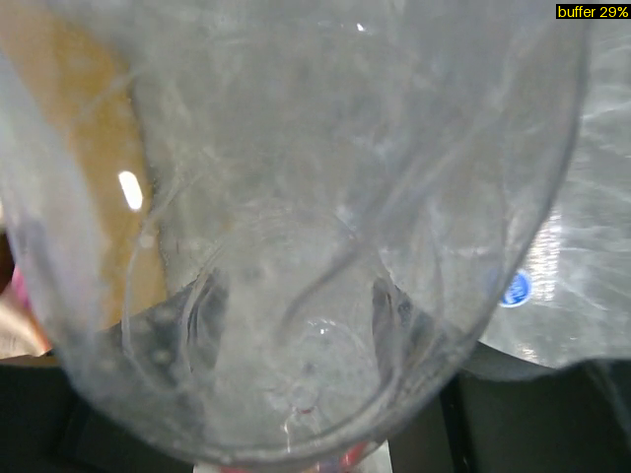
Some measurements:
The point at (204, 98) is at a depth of 32 cm.
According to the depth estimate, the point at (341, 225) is 28 cm from the camera.
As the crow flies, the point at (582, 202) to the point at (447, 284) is 10 cm.
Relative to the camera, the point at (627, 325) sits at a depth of 26 cm.
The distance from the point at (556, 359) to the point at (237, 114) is 30 cm.
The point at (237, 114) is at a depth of 31 cm.
